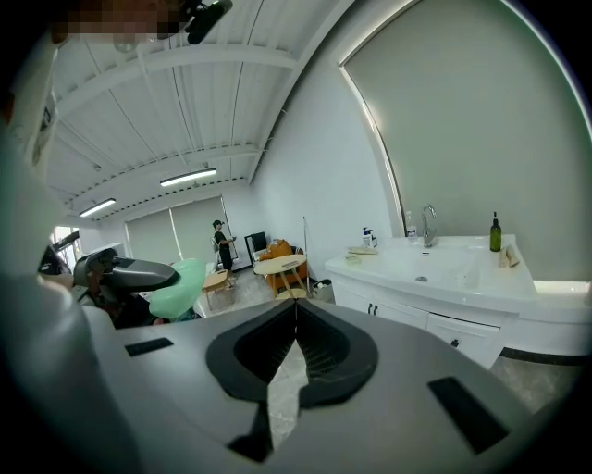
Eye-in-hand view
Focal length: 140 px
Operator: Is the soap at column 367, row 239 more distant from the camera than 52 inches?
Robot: No
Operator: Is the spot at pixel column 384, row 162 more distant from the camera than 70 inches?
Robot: No
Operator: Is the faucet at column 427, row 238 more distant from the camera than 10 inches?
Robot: Yes
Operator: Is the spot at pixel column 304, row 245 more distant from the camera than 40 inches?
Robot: Yes
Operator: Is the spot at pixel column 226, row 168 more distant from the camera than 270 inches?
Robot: No
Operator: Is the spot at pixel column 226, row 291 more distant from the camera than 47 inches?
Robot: Yes
